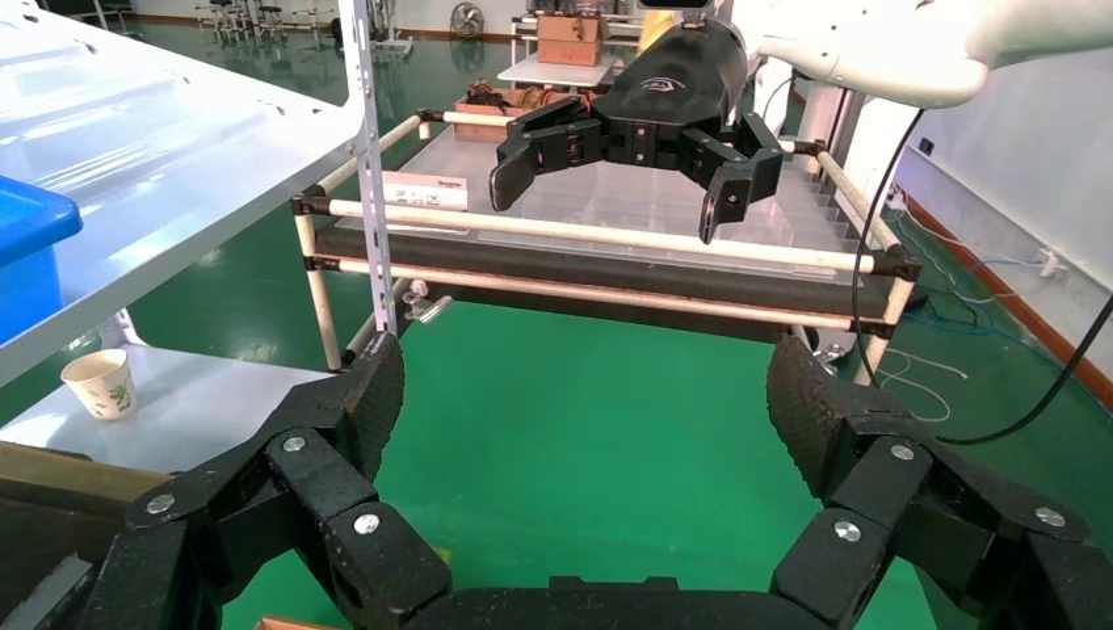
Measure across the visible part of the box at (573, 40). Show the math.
Actual span ≈ 32.6 cm
Edge pixels: (539, 38), (600, 42)
Span in the image = sqrt((600 - 539)^2 + (42 - 38)^2) = 61 px
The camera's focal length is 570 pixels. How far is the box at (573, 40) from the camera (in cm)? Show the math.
Depth = focal length * actual span / span in the image = 570 * 32.6 / 61 = 304.6 cm
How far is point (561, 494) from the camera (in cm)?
57.7
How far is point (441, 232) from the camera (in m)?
1.07
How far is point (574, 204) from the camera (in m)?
1.17
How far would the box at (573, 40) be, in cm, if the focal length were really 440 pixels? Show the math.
Depth = focal length * actual span / span in the image = 440 * 32.6 / 61 = 235.1 cm
